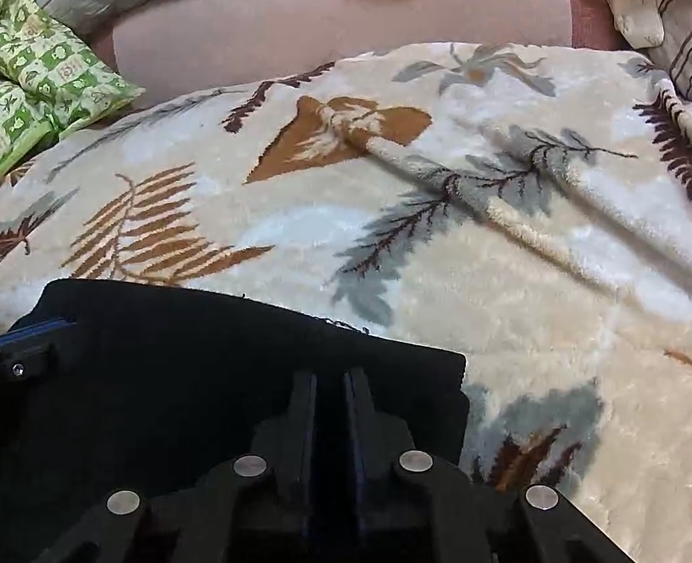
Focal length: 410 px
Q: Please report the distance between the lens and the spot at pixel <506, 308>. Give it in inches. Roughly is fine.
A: 6 inches.
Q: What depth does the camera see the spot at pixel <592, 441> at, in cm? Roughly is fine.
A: 11 centimetres.
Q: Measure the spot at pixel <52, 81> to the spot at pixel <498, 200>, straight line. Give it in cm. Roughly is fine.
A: 54 centimetres.
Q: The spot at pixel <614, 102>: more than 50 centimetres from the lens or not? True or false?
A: False.
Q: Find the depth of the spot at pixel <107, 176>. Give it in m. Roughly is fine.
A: 0.32 metres.
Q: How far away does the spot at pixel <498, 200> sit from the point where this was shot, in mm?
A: 191 millimetres.
